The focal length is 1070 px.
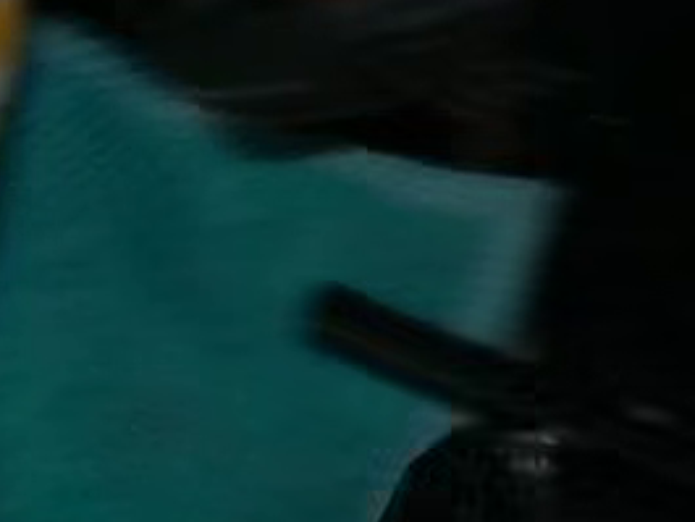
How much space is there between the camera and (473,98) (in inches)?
6.17

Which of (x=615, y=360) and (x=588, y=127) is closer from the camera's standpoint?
(x=615, y=360)

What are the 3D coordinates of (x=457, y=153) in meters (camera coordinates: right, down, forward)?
(0.016, -0.015, 0.152)

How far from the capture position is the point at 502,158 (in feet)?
0.49

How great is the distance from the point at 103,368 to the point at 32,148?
38 millimetres

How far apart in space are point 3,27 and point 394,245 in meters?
0.07

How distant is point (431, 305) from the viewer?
13.5 centimetres

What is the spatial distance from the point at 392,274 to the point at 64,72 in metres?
0.06

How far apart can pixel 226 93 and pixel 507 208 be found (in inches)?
1.74

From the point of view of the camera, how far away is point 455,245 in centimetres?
14.1

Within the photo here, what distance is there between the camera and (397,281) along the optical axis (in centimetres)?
13.8

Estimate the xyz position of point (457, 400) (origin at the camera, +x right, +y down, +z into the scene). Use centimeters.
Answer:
(1.3, 1.6, 12.6)

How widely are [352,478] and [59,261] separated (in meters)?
0.05

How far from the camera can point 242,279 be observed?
5.53 inches

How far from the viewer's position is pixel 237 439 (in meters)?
0.13

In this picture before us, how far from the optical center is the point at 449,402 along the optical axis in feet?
0.41

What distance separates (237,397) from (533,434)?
0.118 ft

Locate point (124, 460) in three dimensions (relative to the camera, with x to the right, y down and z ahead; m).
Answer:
(-0.025, 0.023, 0.127)

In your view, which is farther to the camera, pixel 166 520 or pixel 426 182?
pixel 426 182

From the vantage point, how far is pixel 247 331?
0.14 m

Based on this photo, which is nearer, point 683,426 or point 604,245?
point 683,426
